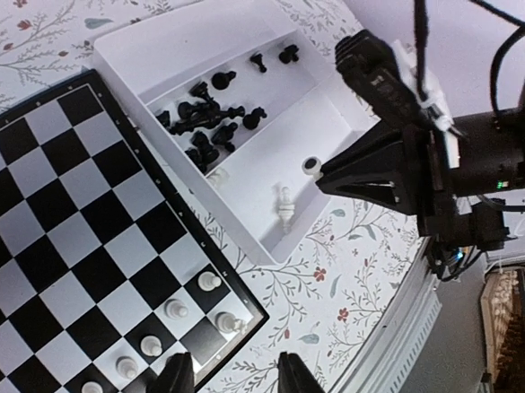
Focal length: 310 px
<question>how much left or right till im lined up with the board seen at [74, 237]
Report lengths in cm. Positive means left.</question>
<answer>12.0</answer>
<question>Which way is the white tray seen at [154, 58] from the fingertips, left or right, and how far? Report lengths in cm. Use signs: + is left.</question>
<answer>8.5</answer>
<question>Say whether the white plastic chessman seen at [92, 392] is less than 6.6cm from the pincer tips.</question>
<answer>No.</answer>
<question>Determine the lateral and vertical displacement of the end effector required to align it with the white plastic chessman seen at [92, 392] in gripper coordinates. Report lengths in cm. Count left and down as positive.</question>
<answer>(10.7, 11.4)</answer>
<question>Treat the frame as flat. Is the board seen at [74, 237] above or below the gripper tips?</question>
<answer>Above.</answer>
